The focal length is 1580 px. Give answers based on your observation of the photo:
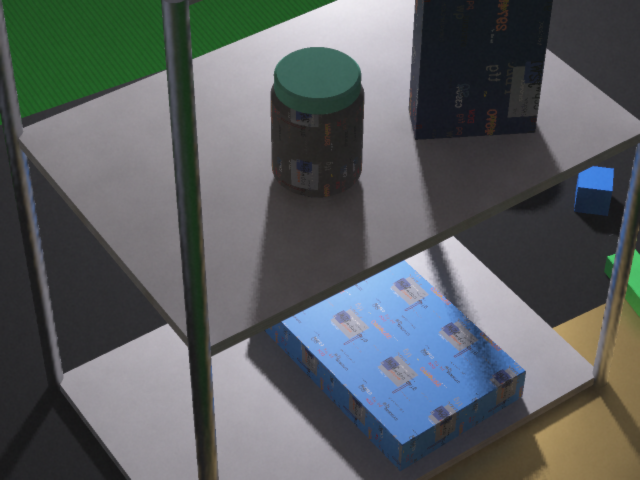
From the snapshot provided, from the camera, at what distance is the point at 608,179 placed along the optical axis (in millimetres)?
1588

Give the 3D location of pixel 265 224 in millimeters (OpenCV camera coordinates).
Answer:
(-40, -11, 1148)

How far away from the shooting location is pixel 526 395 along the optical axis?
1.413 metres

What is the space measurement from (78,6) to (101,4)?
0.045m

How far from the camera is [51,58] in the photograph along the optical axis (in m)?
2.963

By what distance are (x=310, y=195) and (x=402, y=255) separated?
8.4 cm

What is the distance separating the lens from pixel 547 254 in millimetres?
1559

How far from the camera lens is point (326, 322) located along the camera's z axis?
142.6cm

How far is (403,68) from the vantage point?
4.201 ft

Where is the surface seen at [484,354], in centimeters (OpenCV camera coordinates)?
(14.6, 10.2, 140.0)

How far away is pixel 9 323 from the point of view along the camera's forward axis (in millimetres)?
1489

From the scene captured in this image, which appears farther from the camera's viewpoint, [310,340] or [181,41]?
[310,340]

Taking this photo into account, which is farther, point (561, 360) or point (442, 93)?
point (561, 360)

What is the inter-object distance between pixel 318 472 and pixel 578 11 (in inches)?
29.45

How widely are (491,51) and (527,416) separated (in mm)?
382

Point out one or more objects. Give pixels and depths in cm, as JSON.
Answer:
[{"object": "cube", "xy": [594, 191], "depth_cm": 158.0}]

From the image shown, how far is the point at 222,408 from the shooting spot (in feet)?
4.595
